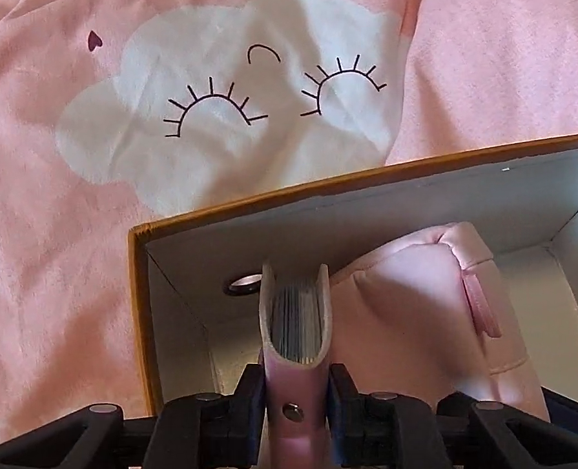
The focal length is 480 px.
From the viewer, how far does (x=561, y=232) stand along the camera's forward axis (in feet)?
0.827

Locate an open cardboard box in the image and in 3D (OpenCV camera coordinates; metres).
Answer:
(364, 182), at (0.026, -0.018, 0.163)

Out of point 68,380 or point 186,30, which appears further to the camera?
point 186,30

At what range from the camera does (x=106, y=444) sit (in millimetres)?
81

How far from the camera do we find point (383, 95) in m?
0.299

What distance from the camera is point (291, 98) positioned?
29.7 centimetres

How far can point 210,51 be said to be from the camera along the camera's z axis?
28.4 centimetres

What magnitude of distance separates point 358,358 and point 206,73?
0.651 feet

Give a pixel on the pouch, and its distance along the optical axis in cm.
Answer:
(429, 308), 15.8 cm

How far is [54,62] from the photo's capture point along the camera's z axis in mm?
267

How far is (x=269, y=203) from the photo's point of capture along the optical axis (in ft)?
0.519

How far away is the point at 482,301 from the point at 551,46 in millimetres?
208

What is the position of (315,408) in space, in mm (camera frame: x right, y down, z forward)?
(7, 48, 128)

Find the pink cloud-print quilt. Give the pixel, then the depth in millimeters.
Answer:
(41, 154), 249 millimeters

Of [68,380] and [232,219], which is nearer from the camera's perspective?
[232,219]

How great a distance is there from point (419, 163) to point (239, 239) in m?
0.069

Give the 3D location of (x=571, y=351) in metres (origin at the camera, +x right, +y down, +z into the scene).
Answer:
(0.162, 0.065, 0.238)

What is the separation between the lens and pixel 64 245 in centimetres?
23.7

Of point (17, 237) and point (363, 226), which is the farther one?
point (17, 237)

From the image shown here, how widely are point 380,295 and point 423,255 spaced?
20mm

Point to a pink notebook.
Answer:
[296, 328]
